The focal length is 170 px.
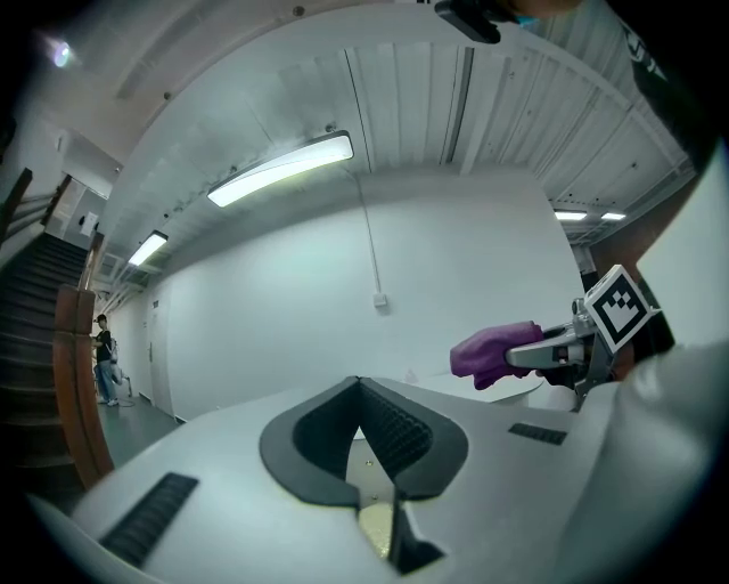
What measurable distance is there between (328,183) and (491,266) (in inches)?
65.17

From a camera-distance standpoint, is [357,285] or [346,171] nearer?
[357,285]

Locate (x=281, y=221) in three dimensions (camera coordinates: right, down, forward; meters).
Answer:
(-0.780, -0.683, 1.543)

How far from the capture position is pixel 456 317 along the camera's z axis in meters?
1.10

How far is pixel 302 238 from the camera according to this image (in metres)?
1.45

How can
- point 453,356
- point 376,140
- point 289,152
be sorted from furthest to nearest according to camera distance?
1. point 376,140
2. point 289,152
3. point 453,356

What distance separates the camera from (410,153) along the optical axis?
131.3 centimetres

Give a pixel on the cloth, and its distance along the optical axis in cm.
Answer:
(492, 351), 21.1 cm

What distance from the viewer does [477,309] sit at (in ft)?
3.56

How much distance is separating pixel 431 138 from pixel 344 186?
914 millimetres

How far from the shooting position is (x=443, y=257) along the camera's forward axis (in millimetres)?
1203

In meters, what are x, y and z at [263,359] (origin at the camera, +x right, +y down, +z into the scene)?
(-0.815, 0.579, 1.272)

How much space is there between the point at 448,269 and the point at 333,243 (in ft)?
3.04

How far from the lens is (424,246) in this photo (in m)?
1.24

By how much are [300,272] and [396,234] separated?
845 millimetres

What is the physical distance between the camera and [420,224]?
1.29 m

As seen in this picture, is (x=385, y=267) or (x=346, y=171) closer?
(x=385, y=267)

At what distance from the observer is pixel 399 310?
1.18 meters
